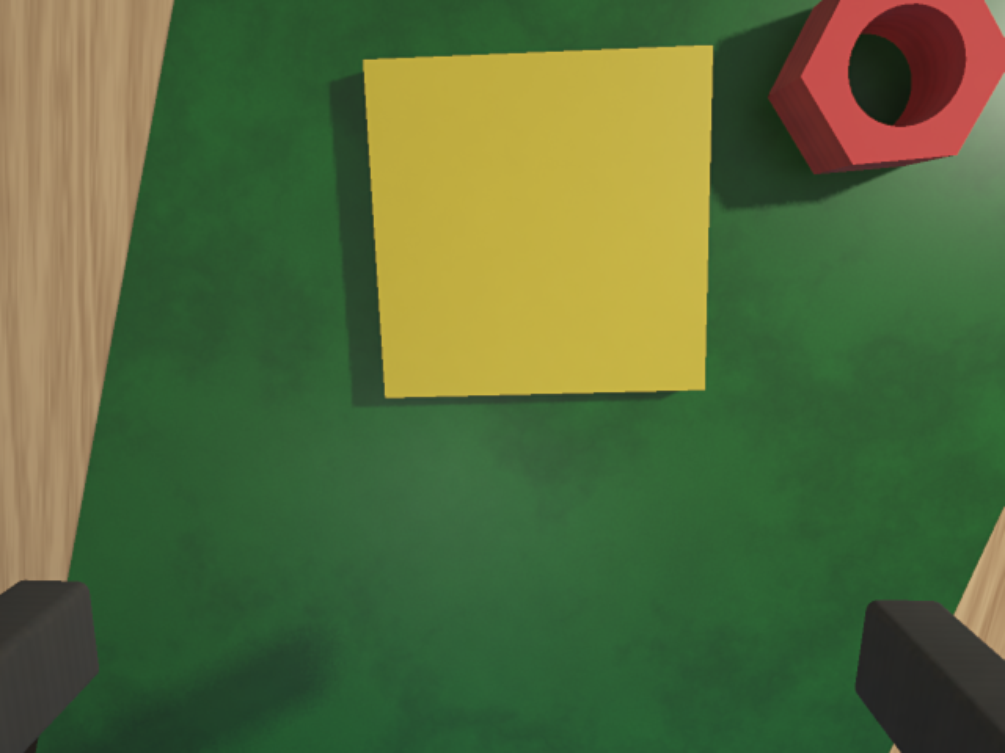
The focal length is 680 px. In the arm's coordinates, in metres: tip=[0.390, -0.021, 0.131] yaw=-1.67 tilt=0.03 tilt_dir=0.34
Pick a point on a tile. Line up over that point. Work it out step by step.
Tile: at (542, 220)
Where the gripper would land: (497, 452)
Offset right in the image ~ 0.011 m
Offset up in the image ~ 0.061 m
Image right, in the arm's axes = (cos(yaw), sin(yaw)) = (cos(-1.67), sin(-1.67)) = (-0.099, -0.995)
Image up, in the arm's axes = (-sin(yaw), cos(yaw)) = (0.995, -0.099)
Move = offset right * image right + offset up * image up = 0.011 * (-0.099, -0.995) + 0.061 * (0.995, -0.099) = (0.060, -0.017) m
Goal = tip + move = (0.390, -0.021) + (0.060, -0.017) = (0.450, -0.038) m
Distance to move = sqrt(0.060**2 + (-0.017)**2) = 0.062 m
Lined up already (within 0.02 m)? 0.062 >= 0.02, so no
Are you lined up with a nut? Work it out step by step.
Nut: at (941, 88)
Where the gripper would land: (497, 452)
Offset right in the image ~ 0.099 m
Offset up in the image ~ 0.091 m
Image right, in the arm's axes = (cos(yaw), sin(yaw)) = (cos(-1.67), sin(-1.67)) = (-0.099, -0.995)
Image up, in the arm's axes = (-sin(yaw), cos(yaw)) = (0.995, -0.099)
Move = offset right * image right + offset up * image up = 0.099 * (-0.099, -0.995) + 0.091 * (0.995, -0.099) = (0.081, -0.108) m
Goal = tip + move = (0.390, -0.021) + (0.081, -0.108) = (0.471, -0.129) m
Distance to move = sqrt(0.081**2 + (-0.108)**2) = 0.135 m
Lined up (within 0.02 m)? 0.135 >= 0.02, so no
